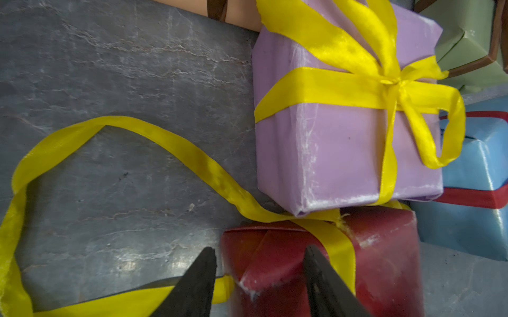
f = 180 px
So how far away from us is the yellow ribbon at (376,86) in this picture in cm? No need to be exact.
11cm, roughly.
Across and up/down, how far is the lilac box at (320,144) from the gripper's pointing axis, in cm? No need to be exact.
Move 4cm right and 5cm up.
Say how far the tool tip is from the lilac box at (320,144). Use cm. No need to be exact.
Roughly 7cm.
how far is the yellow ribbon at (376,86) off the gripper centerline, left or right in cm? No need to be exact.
It's 7cm right.
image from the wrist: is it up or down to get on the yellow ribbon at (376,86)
Nudge it up.
